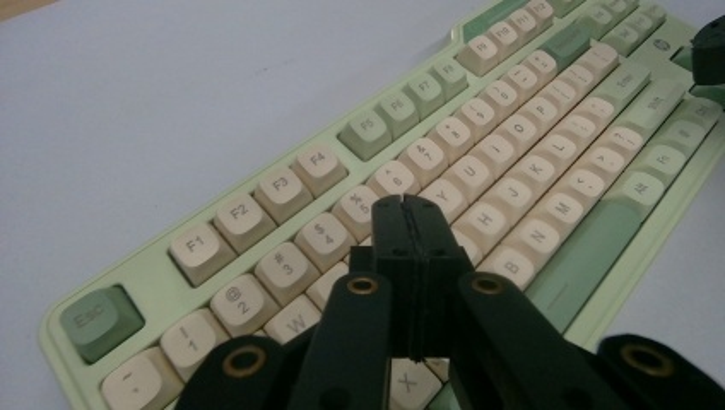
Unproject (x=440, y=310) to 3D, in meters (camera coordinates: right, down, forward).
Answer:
(0.016, 0.022, 0.077)

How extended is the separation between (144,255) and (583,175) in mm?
183

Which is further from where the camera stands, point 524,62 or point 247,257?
point 524,62

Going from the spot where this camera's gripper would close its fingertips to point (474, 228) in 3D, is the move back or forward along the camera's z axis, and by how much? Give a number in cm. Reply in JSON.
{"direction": "forward", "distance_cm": 3.3}

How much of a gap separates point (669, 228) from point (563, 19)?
0.145 m

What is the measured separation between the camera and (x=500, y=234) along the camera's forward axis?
0.147 meters

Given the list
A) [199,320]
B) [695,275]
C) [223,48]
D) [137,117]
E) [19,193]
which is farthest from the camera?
[223,48]

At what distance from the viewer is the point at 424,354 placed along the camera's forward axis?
79 millimetres

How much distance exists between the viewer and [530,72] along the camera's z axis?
7.55 inches

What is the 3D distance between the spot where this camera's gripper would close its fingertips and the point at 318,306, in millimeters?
40

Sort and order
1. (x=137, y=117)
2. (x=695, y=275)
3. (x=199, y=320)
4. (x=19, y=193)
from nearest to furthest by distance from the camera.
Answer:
(x=199, y=320) → (x=695, y=275) → (x=19, y=193) → (x=137, y=117)

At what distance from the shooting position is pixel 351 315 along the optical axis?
2.51 inches

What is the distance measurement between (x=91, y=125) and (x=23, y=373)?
136mm

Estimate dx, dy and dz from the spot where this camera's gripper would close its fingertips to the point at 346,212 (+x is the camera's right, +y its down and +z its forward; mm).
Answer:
(-16, -5, 30)

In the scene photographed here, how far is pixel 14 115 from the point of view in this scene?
0.218 metres

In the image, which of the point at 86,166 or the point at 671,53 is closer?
the point at 86,166

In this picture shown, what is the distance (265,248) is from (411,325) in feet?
0.258

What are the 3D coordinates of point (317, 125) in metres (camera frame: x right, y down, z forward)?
(-0.027, -0.047, 0.217)

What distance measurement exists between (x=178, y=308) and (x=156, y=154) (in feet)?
0.360

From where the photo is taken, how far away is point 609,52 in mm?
208

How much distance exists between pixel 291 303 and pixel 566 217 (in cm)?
11.3

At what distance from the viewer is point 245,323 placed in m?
0.122

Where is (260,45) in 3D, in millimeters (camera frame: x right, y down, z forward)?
(-71, -112, 258)

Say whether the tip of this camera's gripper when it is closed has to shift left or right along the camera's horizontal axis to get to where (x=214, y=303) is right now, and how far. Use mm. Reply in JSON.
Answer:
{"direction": "left", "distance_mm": 59}

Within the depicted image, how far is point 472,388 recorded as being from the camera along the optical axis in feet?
0.217

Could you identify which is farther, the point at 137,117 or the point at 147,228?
the point at 137,117

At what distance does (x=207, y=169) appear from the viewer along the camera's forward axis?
0.198m
